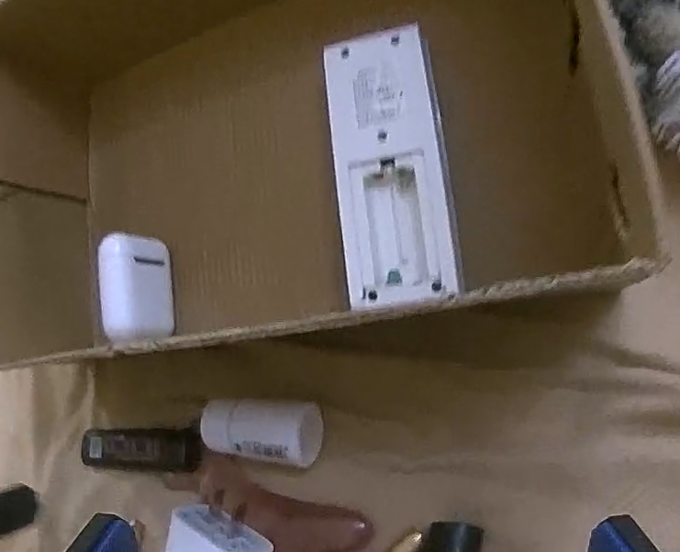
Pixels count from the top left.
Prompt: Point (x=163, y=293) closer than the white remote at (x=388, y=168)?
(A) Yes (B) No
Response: B

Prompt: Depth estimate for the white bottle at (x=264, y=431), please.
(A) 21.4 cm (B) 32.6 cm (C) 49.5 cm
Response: A

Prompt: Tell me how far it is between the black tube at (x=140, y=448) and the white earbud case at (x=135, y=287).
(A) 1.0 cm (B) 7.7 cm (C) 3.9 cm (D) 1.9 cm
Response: B

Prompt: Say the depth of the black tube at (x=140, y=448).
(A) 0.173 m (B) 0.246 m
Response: B

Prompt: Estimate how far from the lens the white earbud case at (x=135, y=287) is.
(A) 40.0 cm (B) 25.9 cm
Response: B

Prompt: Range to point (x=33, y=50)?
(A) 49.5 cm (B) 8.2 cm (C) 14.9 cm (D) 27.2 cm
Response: D

